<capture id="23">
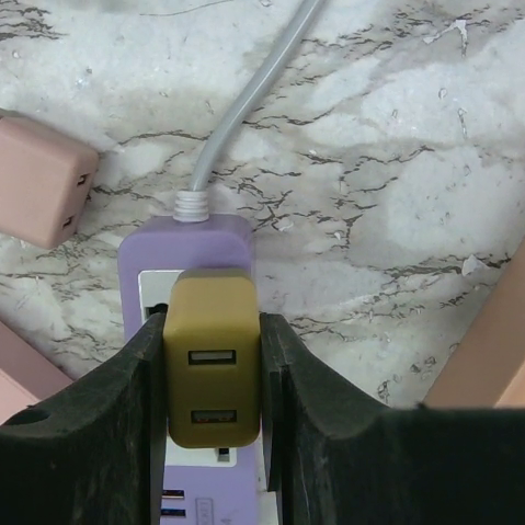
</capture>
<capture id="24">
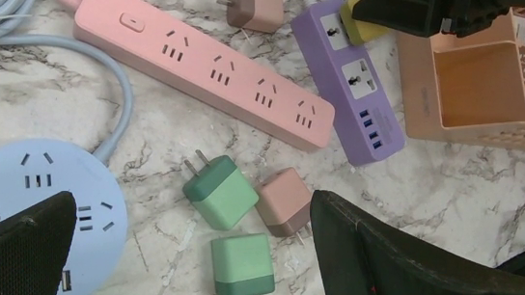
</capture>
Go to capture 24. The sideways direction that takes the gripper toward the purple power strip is right.
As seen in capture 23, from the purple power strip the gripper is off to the right.
